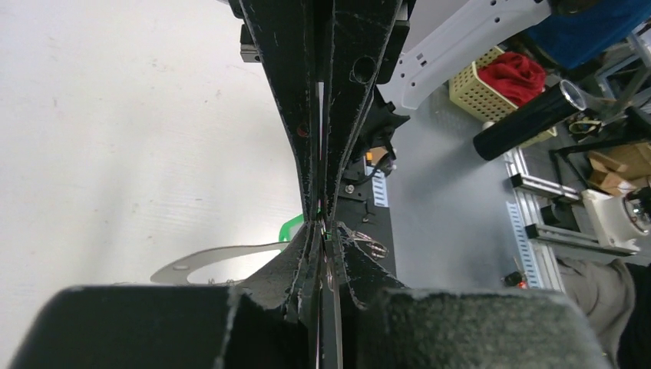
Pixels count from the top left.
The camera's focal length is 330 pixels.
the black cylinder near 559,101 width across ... 63 millimetres
